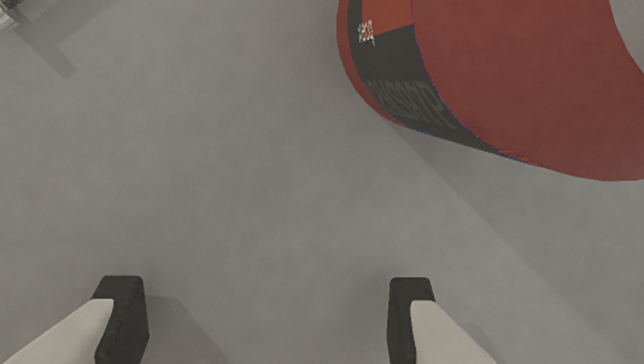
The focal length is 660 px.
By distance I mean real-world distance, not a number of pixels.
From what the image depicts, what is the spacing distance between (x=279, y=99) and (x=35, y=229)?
5.9 cm

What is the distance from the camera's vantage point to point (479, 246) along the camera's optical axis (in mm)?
155

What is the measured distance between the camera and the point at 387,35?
9.6 centimetres

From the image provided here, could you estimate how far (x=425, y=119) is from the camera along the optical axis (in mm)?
105

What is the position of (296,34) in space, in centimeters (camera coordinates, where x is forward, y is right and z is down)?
(14.2, -0.6, -3.2)

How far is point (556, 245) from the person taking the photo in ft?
0.52

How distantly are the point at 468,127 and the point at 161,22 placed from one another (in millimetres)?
80

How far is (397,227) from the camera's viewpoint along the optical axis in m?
0.15

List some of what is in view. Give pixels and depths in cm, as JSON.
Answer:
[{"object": "bottle", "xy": [604, 27], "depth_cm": 5.6}]

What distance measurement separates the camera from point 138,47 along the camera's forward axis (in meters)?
0.14

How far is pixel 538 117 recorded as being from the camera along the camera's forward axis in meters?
0.07

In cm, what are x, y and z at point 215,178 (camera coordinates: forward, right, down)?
(14.5, -2.3, -0.1)

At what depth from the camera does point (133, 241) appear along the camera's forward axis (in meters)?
0.14
